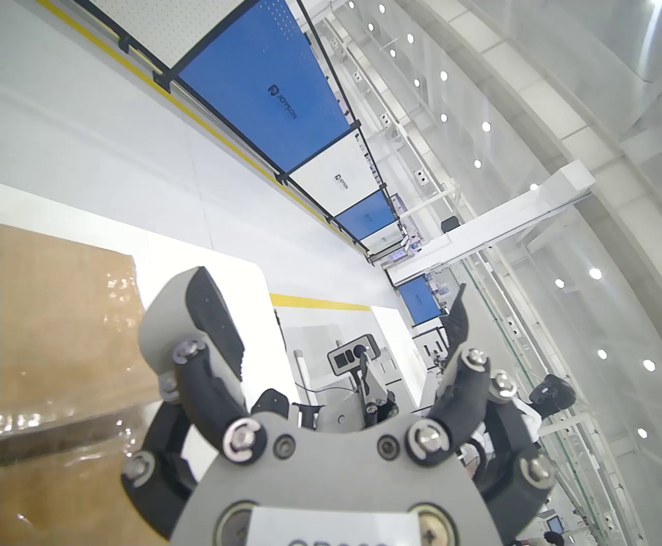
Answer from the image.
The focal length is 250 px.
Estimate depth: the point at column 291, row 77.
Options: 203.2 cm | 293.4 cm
203.2 cm
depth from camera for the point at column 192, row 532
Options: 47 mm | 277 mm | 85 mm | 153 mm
47 mm
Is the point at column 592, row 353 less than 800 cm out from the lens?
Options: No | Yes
Yes
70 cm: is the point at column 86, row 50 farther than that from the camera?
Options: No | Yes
Yes
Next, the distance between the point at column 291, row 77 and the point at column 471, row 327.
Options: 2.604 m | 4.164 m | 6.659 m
2.604 m
